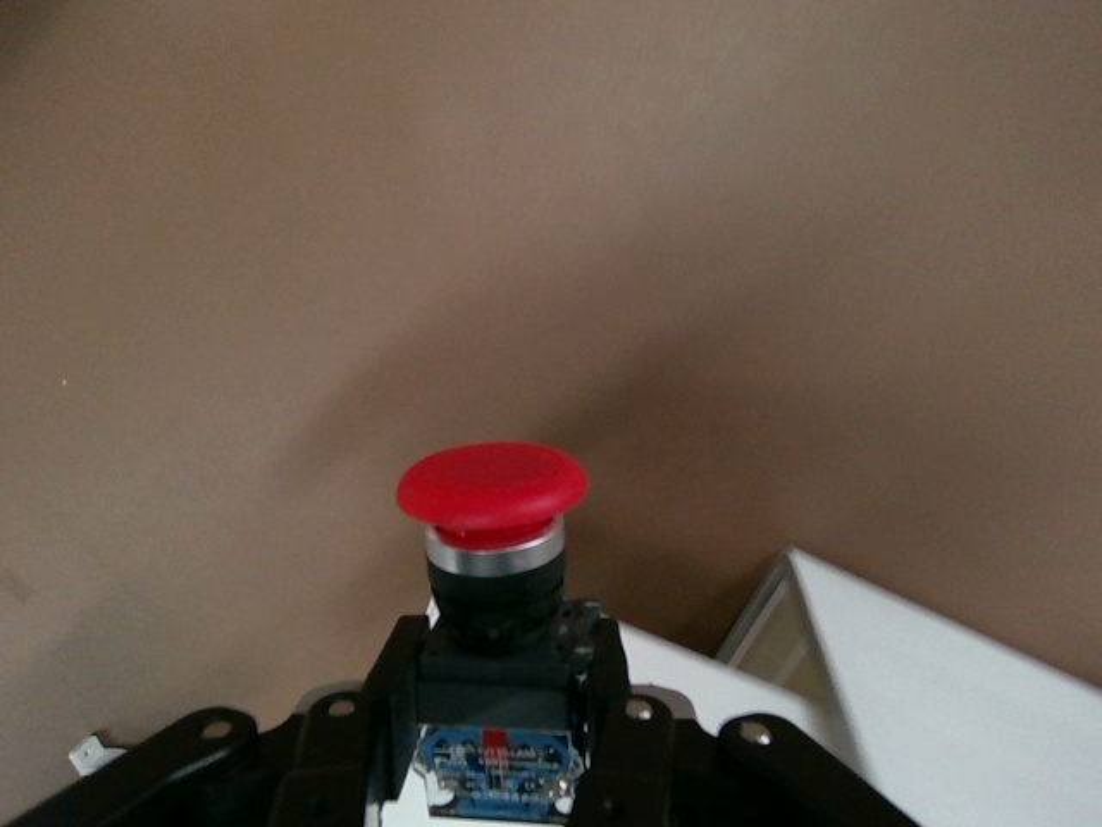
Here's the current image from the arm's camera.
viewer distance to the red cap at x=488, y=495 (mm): 129
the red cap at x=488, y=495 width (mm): 37
